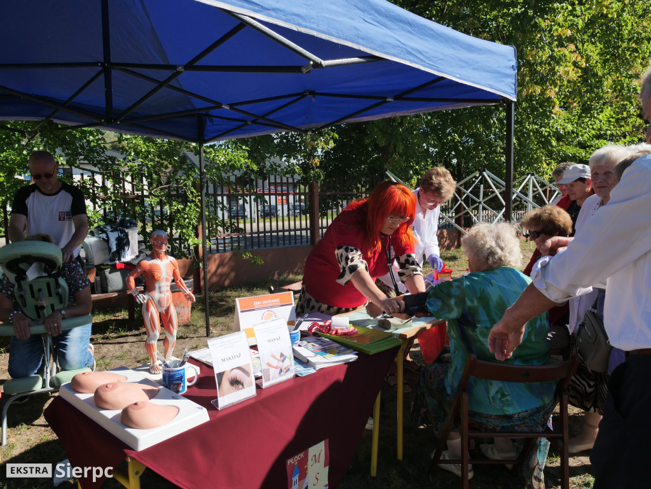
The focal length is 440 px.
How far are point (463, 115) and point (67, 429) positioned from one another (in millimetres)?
9779

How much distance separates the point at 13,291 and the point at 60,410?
1742 millimetres

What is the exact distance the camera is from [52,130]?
4617 millimetres

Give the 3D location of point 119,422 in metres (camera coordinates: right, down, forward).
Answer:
(-0.70, 0.61, 1.50)

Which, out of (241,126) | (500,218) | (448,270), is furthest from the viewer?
(500,218)

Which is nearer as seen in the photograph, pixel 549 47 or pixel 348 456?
pixel 348 456

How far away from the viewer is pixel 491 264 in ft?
7.18

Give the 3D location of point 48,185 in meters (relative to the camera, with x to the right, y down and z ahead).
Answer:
(-2.16, -0.46, 3.42)

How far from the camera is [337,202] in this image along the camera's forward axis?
9289mm

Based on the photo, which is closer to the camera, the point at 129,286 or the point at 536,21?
the point at 129,286

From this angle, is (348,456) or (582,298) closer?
(348,456)

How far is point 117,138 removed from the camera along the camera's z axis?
19.1 feet

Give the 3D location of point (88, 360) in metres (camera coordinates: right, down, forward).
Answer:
(-1.77, 0.86, 3.28)

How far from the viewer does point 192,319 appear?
227 inches

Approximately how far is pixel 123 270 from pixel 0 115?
208 cm

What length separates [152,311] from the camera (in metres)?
2.50

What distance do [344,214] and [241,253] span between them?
14.2ft

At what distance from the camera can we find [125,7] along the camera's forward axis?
269cm

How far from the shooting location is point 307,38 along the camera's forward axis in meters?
2.69

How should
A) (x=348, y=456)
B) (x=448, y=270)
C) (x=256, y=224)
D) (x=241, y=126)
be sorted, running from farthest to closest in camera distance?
1. (x=256, y=224)
2. (x=241, y=126)
3. (x=448, y=270)
4. (x=348, y=456)

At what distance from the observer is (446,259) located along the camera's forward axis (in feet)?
33.8

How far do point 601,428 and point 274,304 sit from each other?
1585 millimetres

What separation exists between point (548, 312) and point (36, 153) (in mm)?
3814
